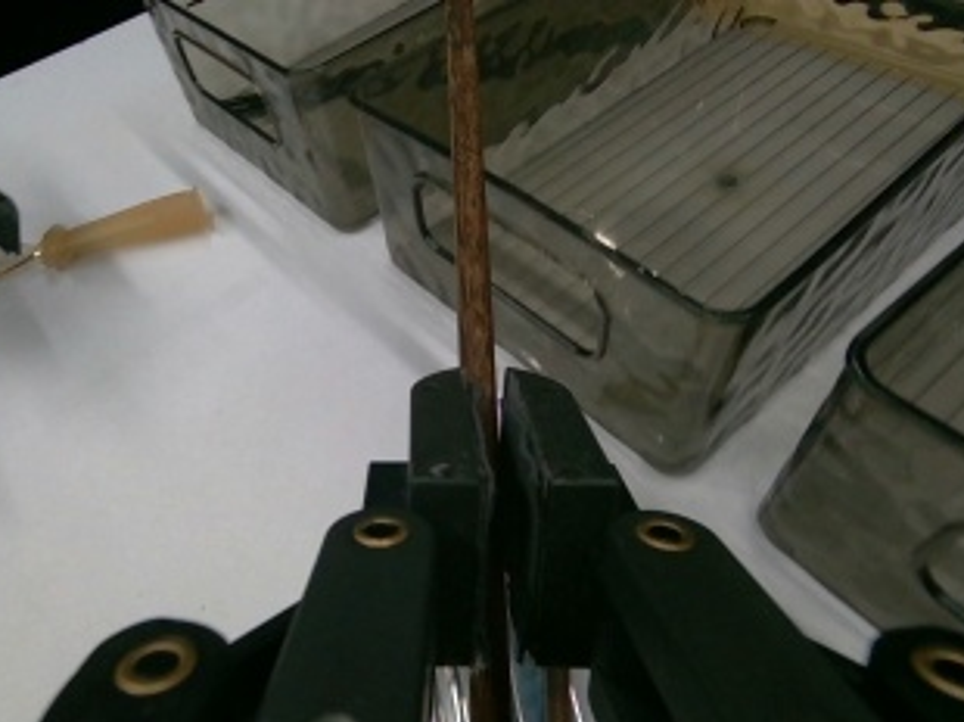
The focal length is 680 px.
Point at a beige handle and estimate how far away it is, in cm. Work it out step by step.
Pixel: (172, 216)
Edge pixels: (42, 248), (205, 208)
Size in pixels = √((205 - 42)² + (248 - 208)²) = 168 px
True size ≈ 7.8 cm
Depth = focal length × true size / size in pixels = 680 × 7.8 / 168 = 31.6 cm
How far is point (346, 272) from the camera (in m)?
0.288
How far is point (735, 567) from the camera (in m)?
0.064
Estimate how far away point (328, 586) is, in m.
0.061
